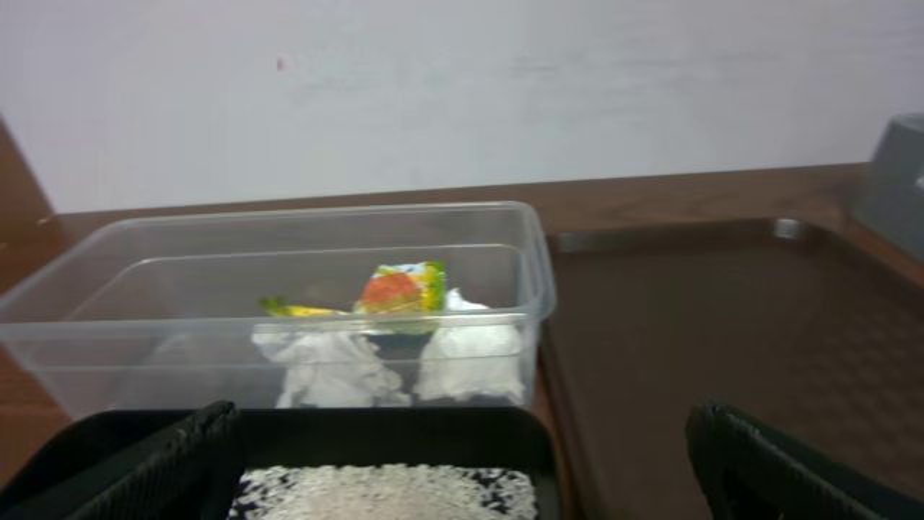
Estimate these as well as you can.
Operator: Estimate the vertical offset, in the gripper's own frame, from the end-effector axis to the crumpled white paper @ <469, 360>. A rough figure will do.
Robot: 0.09 m down
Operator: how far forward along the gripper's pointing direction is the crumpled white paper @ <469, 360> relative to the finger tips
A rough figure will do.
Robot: About 0.14 m
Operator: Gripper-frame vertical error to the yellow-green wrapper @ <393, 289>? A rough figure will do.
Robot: 0.09 m down
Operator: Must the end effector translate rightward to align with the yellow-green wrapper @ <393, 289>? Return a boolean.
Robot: False
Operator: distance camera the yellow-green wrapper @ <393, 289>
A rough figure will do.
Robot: About 0.32 m
